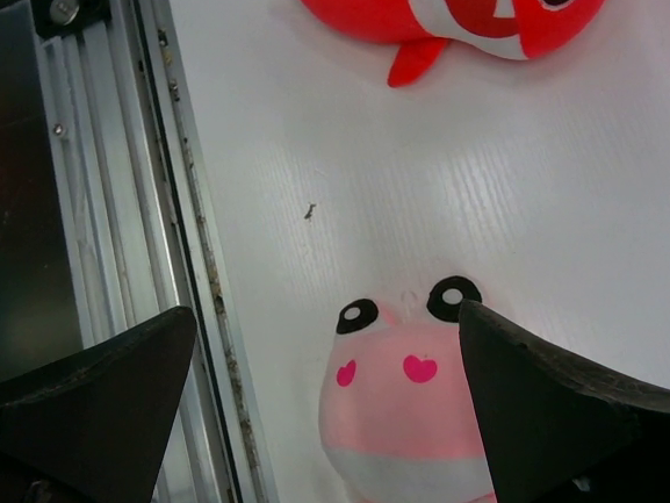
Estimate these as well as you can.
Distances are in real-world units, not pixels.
1. Find the distance between the spot at 127,74 and the spot at 478,153. A rough figure will do.
roughly 29 cm
2. Which is farther from the spot the photo was taken from, the spot at 384,126 or the spot at 127,74?
the spot at 127,74
3. quick check: the spot at 8,388 or the spot at 310,65 closer to cam?
the spot at 8,388
4. Could you work out the distance between the spot at 384,126 and the spot at 204,331? A rough figure will do.
roughly 20 cm
5. Estimate how far from the lens the spot at 478,153 is. A rough figure will do.
roughly 29 cm
6. Report the point-to-point distance between the spot at 88,198 and the spot at 310,65. A rough figure will do.
roughly 21 cm
7. What's the distance to the spot at 88,198 from the camera position? A rough figure will do.
roughly 37 cm
